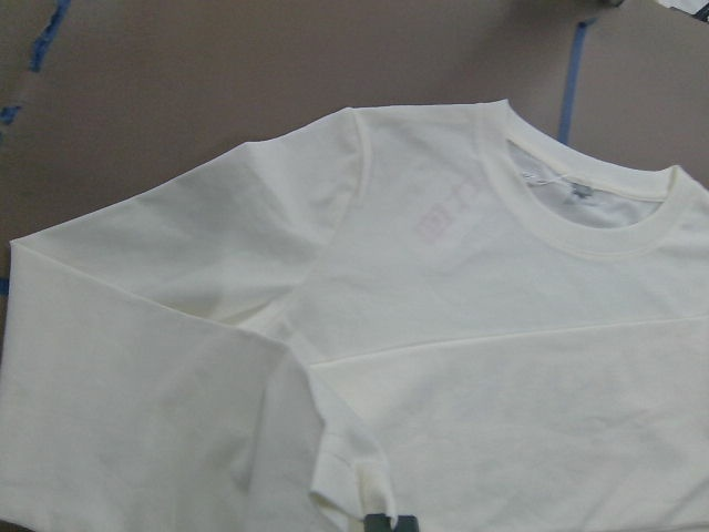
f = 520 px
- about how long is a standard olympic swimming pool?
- an olympic pool is 50 metres long.
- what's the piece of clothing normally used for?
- wearing on the upper body
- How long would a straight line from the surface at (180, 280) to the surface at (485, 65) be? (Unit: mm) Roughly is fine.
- approx. 300 millimeters
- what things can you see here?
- a shirt, strips of tape, gripper tips, a tabletop
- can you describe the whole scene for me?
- a white long-sleeved shirt is spread out on a brownish surface, with one sleeve folded down and across. there are some strips of blue tape on the surface around it. dark gripper tips are just visible at the bottom edge, by the end of the sleeve.
